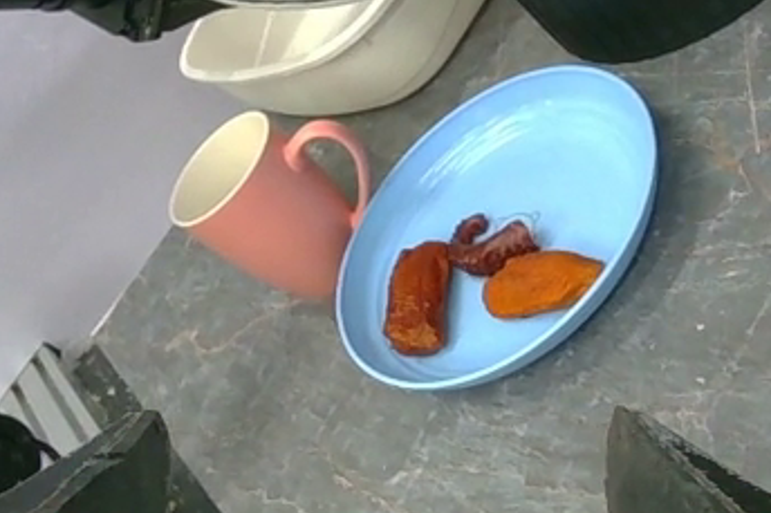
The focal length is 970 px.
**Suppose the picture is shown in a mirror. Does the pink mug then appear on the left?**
No.

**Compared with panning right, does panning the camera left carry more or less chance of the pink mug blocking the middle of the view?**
More.

